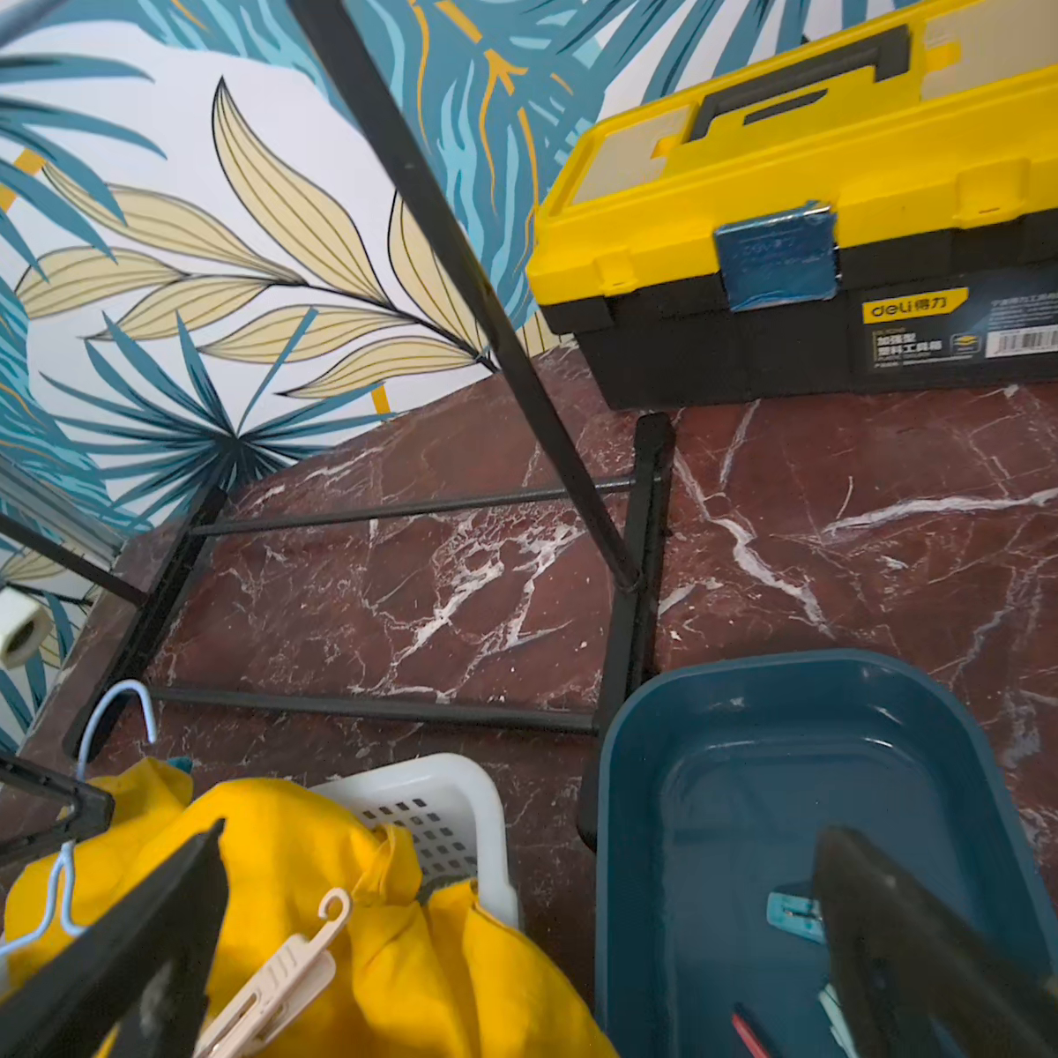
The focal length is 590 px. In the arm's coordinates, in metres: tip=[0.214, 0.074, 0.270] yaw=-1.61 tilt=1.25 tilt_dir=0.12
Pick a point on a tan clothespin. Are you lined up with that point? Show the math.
Tan clothespin: pixel (294, 975)
Where the gripper would land if it went straight down: (761, 1025)
Gap right in the image: about -0.146 m
Gap up in the image: about 0.007 m
Image right, in the arm's axes = (cos(yaw), sin(yaw)) = (cos(-1.61), sin(-1.61)) = (-0.039, -0.999)
Image up, in the arm's axes = (-sin(yaw), cos(yaw)) = (0.999, -0.039)
Move = gap right * image right + gap up * image up = -0.146 * (-0.039, -0.999) + 0.007 * (0.999, -0.039) = (0.013, 0.146) m
Target = tip + move = (0.214, 0.074) + (0.013, 0.146) = (0.227, 0.220) m
Distance to move = sqrt(0.013^2 + 0.146^2) = 0.147 m
Lined up (within 0.02 m)? 0.147 >= 0.02, so no
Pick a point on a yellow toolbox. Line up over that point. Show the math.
Yellow toolbox: pixel (876, 211)
Where the gripper would land if it went straight down: (761, 1025)
Gap right in the image: about 0.165 m
Gap up in the image: about 0.312 m
Image right, in the arm's axes = (cos(yaw), sin(yaw)) = (cos(-1.61), sin(-1.61)) = (-0.039, -0.999)
Image up, in the arm's axes = (-sin(yaw), cos(yaw)) = (0.999, -0.039)
Move = gap right * image right + gap up * image up = 0.165 * (-0.039, -0.999) + 0.312 * (0.999, -0.039) = (0.305, -0.177) m
Target = tip + move = (0.214, 0.074) + (0.305, -0.177) = (0.519, -0.103) m
Distance to move = sqrt(0.305^2 + (-0.177)^2) = 0.353 m
Lined up already (within 0.02 m)? 0.353 >= 0.02, so no
